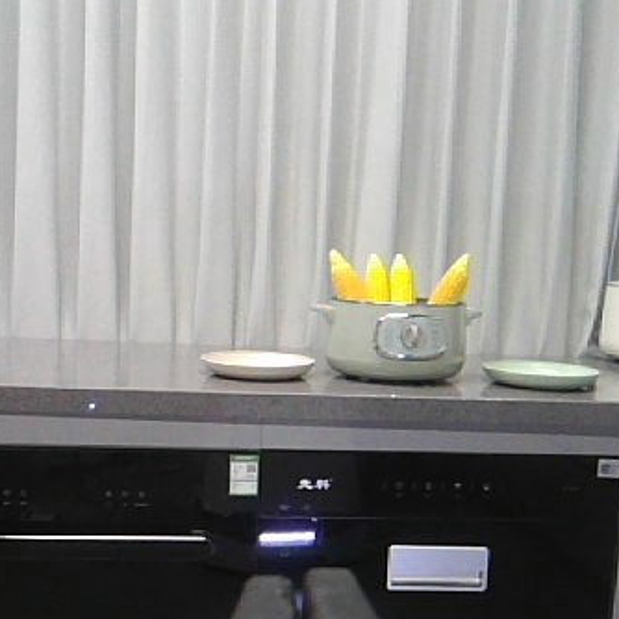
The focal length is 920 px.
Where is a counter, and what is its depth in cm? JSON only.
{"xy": [282, 395], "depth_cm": 139.0}
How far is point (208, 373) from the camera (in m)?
1.583
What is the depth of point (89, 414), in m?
1.374
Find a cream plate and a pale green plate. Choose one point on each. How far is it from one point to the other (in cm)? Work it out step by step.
Cream plate: at (256, 362), depth ~ 163.4 cm
Pale green plate: at (540, 375), depth ~ 151.6 cm
Gap across the image ~ 47.3 cm
Depth gap = 163.4 - 151.6 = 11.8 cm
Straight-line distance = sqrt(gap across the image**2 + depth gap**2) = sqrt(47.3**2 + 11.8**2) = 48.7 cm
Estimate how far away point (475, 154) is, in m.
1.989
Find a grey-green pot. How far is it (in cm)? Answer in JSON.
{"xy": [395, 340], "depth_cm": 148.1}
